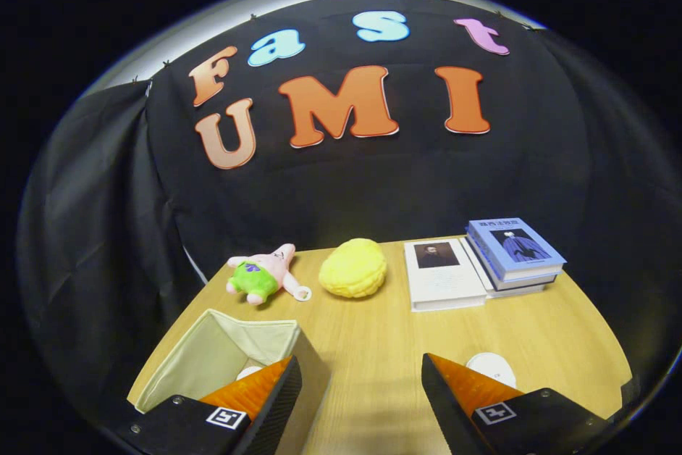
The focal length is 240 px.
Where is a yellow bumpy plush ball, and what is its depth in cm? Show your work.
Pixel: (353, 267)
Opposite edges: (320, 286), (384, 256)
Size in the image = sqrt((384 - 320)**2 + (286 - 256)**2) = 71 px
Physical size ~ 16.2 cm
Distance = focal length * physical size / size in the image = 240 * 16.2 / 71 = 54.8 cm
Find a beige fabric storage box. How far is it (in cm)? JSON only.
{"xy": [230, 346], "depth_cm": 36.7}
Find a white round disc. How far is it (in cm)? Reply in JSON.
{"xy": [491, 366], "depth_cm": 28.5}
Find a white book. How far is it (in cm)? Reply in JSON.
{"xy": [441, 275], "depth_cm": 51.5}
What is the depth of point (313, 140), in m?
0.675
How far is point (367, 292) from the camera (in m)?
0.516
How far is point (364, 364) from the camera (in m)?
0.381
